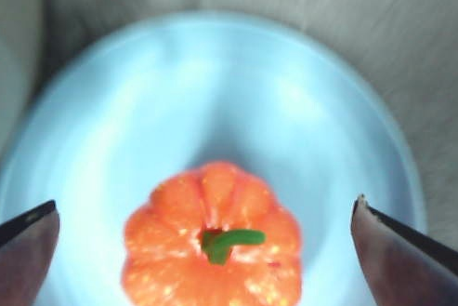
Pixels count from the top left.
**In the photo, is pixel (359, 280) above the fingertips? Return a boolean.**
False

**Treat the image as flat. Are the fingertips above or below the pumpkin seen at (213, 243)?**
Above

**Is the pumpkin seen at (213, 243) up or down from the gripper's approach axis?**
Down

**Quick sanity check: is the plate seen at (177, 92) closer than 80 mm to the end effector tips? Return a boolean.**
False

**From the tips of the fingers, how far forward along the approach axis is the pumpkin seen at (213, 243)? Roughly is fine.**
15 mm

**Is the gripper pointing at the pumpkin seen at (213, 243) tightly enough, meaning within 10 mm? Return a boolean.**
False

